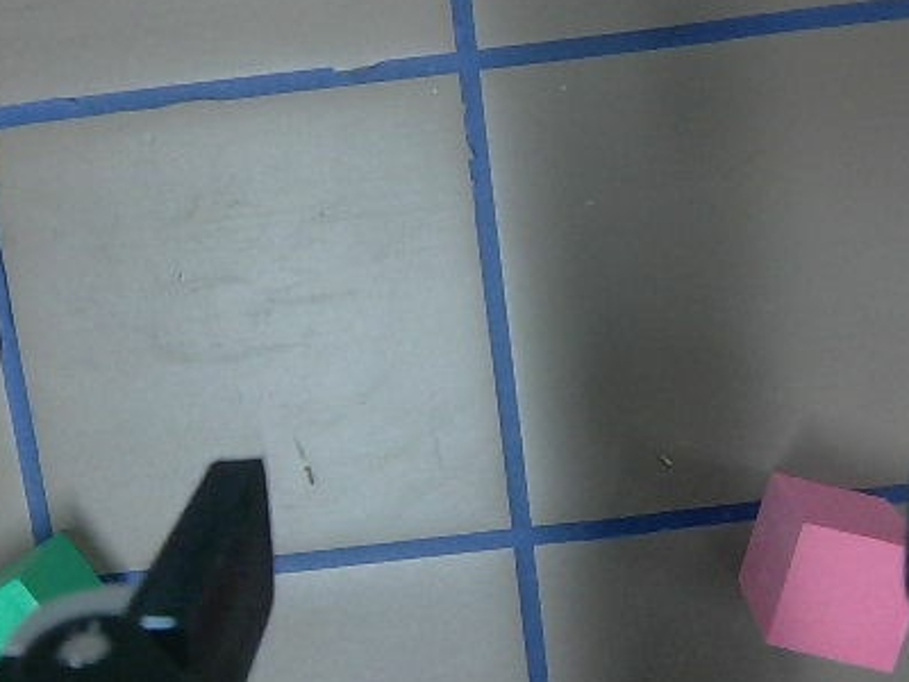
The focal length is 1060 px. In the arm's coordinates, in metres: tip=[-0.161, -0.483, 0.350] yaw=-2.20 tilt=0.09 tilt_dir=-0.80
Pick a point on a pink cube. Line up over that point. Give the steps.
Pink cube: pixel (823, 587)
Spot straight below the gripper: (541, 215)
Gap right in the image ~ 0.122 m
Gap up in the image ~ -0.161 m
Image right, in the arm's axes = (cos(yaw), sin(yaw)) = (cos(-2.20), sin(-2.20)) = (-0.589, -0.808)
Image up, in the arm's axes = (-sin(yaw), cos(yaw)) = (0.808, -0.589)
Move = gap right * image right + gap up * image up = 0.122 * (-0.589, -0.808) + (-0.161) * (0.808, -0.589) = (-0.202, -0.004) m
New position = tip + move = (-0.161, -0.483) + (-0.202, -0.004) = (-0.363, -0.487) m
Length of the move = sqrt((-0.202)**2 + (-0.004)**2) = 0.202 m
Lined up before the move (within 0.02 m)? 0.202 >= 0.02, so no
